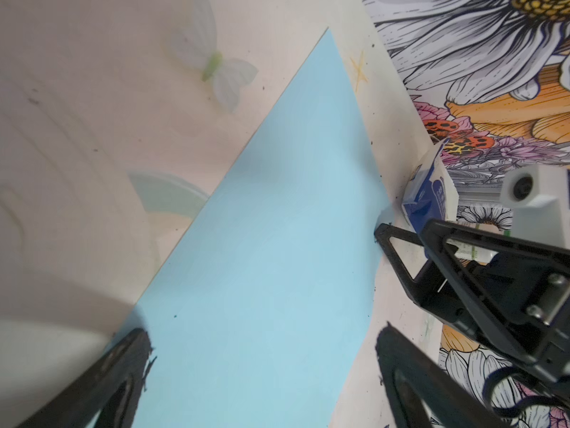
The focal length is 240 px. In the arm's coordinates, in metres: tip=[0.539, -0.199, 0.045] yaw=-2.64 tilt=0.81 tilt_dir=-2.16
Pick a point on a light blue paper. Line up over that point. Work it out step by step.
Light blue paper: at (253, 311)
Spot straight below the gripper: (218, 307)
Error right in the image: about 0.023 m
Error up in the image: about -0.010 m
Image right, in the arm's axes = (cos(yaw), sin(yaw)) = (cos(-2.64), sin(-2.64)) = (-0.877, -0.481)
Image up, in the arm's axes = (-sin(yaw), cos(yaw)) = (0.481, -0.877)
Move = error right * image right + error up * image up = 0.023 * (-0.877, -0.481) + (-0.010) * (0.481, -0.877) = (-0.025, -0.002) m
New position = tip + move = (0.539, -0.199) + (-0.025, -0.002) = (0.514, -0.201) m
Distance to move = sqrt((-0.025)^2 + (-0.002)^2) = 0.025 m
Lined up before the move (within 0.02 m)? 0.025 >= 0.02, so no
